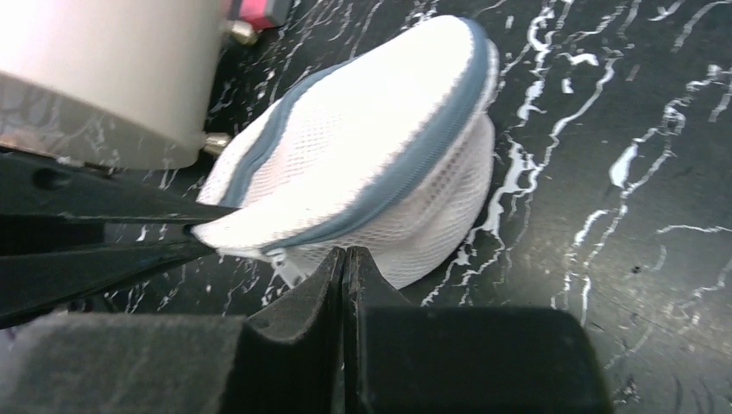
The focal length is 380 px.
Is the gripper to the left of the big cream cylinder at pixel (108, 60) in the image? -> No
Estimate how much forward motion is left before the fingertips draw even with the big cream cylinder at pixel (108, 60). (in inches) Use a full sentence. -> Along the gripper's pointing direction, the big cream cylinder at pixel (108, 60) lies ahead of the fingertips by 6.0 inches.
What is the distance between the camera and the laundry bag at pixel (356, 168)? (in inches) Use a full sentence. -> The depth of the laundry bag at pixel (356, 168) is 5.0 inches.
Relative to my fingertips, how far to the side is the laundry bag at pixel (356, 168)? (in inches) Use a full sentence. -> The lateral offset of the laundry bag at pixel (356, 168) from the gripper fingertips is 0.2 inches right.
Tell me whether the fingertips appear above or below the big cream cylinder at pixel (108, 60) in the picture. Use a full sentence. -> The fingertips appear below the big cream cylinder at pixel (108, 60) in the picture.
